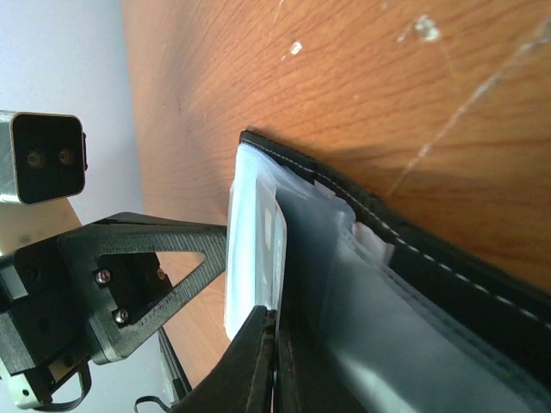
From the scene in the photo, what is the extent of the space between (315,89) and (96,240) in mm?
119

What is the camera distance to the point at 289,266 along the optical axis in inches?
4.32

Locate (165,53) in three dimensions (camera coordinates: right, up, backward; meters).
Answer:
(-0.090, 0.124, -0.275)

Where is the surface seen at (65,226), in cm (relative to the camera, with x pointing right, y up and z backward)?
(-11.5, -1.2, -18.3)

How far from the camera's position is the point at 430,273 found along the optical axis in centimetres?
6.7

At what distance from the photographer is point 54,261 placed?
15.1 centimetres

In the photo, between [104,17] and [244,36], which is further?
[104,17]

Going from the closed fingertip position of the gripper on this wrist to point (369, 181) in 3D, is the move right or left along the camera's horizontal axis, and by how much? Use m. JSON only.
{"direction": "right", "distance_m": 0.022}

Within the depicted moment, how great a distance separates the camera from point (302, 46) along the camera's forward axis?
0.101m

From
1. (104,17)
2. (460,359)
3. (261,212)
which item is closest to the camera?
(460,359)

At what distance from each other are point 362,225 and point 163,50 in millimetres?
271

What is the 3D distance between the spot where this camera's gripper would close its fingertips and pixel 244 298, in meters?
0.052

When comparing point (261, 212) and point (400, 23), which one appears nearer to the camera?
point (400, 23)

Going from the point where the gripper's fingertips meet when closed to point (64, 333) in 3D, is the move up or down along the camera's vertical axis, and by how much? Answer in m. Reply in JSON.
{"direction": "down", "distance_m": 0.026}

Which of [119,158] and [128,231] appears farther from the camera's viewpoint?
[119,158]

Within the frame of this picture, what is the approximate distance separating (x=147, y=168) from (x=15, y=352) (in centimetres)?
36.0

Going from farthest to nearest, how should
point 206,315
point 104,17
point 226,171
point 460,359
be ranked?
point 104,17
point 206,315
point 226,171
point 460,359

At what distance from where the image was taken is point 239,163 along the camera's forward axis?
141 mm

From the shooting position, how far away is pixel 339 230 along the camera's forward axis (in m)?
0.088

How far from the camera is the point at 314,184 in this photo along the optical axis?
0.101 metres

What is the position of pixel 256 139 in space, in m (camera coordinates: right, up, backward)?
(-0.007, 0.026, -0.132)

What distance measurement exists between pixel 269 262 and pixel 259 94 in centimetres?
6.5

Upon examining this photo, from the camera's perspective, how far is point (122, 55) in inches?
23.72

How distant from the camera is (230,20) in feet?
0.486

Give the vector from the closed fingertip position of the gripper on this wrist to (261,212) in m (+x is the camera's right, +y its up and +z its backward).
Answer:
(-0.007, 0.030, -0.030)

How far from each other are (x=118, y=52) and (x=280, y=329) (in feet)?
2.190

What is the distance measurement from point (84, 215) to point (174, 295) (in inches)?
20.47
